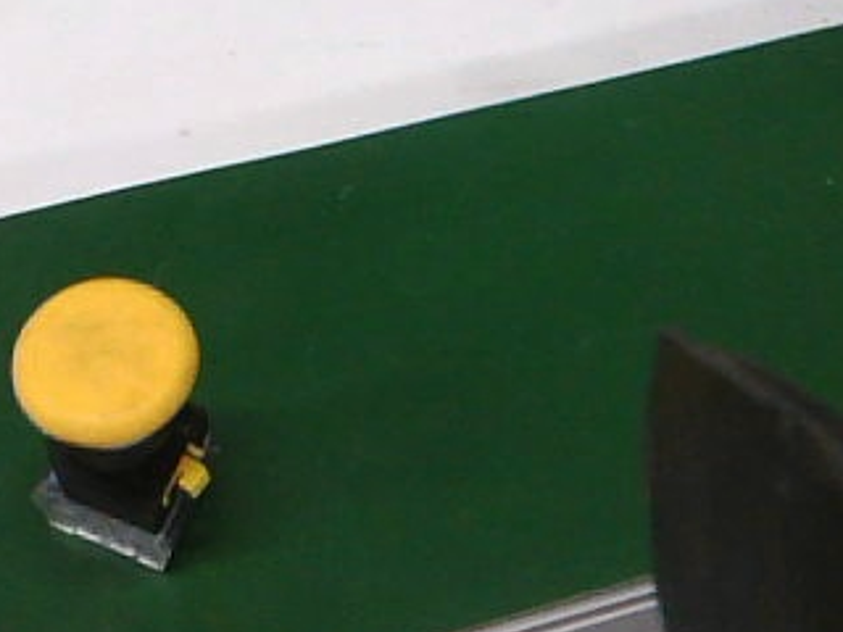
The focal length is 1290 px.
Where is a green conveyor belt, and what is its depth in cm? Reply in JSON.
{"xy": [428, 306], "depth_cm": 35.5}
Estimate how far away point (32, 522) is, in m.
0.318
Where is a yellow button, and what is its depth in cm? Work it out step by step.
Position in the image: (106, 354)
Opposite edges: (40, 427), (171, 297)
Span in pixels = √((171 - 40)² + (427 - 297)²) = 185 px
Real span ≈ 3.8 cm
Distance from the camera = focal length · real span / span in pixels = 1290 · 3.8 / 185 = 26.5 cm
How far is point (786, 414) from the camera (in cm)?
9.0
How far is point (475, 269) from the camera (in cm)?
36.2
